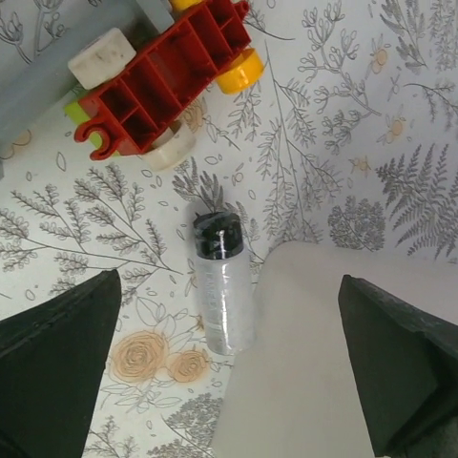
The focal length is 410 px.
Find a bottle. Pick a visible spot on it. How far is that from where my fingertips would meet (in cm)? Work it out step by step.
Where the fingertips would meet: at (228, 285), depth ≈ 14.9 cm
Bottle: at (222, 253), depth ≈ 24.4 cm
Forward = object depth − fingertip depth = 24.4 − 14.9 = 9.5 cm
Right of the fingertips ≈ -0.5 cm
Down from the fingertips ≈ -0.7 cm
Total distance = √(forward² + right² + down²) = √(9.5² + (-0.5)² + (-0.7)²) = 9.5 cm
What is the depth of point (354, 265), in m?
0.305
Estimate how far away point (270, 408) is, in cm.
27.4
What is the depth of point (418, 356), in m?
0.088
